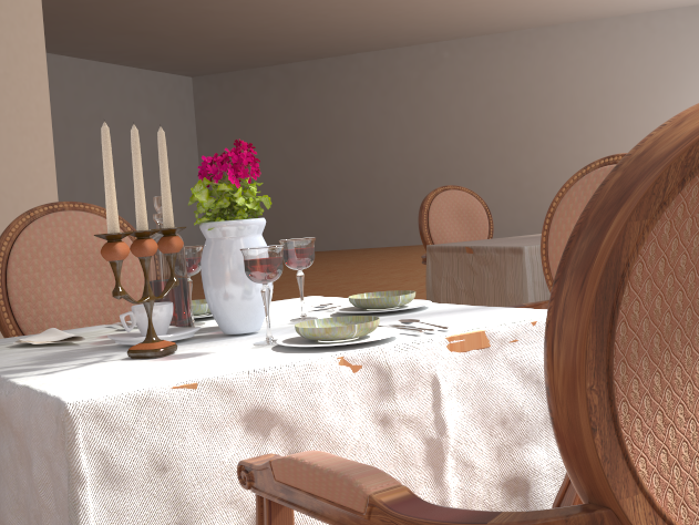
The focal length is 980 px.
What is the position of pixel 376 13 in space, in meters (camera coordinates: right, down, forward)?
(0.44, -4.08, 15.95)

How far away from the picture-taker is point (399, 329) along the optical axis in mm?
1393

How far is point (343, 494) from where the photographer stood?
88 centimetres

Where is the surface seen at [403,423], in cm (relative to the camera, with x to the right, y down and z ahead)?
(7, 21, 130)

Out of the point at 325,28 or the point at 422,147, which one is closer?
the point at 325,28

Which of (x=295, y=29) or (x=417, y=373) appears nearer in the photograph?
(x=417, y=373)

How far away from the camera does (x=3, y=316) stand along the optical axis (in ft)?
7.30

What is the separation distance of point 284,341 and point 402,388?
18 centimetres

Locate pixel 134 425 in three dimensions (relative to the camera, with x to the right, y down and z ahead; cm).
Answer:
(-24, 18, 110)

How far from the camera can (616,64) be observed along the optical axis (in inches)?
707

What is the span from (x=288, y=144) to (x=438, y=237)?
16373 mm

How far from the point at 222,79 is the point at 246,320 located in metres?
20.3

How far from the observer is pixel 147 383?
1.14 m

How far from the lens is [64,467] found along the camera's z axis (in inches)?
43.4

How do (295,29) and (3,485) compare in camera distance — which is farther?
(295,29)

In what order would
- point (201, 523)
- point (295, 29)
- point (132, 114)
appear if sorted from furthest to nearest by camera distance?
point (132, 114), point (295, 29), point (201, 523)

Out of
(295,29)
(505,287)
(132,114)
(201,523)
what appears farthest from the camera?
(132,114)

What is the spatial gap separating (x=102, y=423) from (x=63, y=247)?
1.31 m

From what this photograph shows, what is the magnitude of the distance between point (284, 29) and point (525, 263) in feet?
45.9

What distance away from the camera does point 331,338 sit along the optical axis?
1304 millimetres

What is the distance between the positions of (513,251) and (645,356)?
273cm

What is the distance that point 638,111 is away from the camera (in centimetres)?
1787

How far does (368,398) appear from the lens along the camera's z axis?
50.2 inches
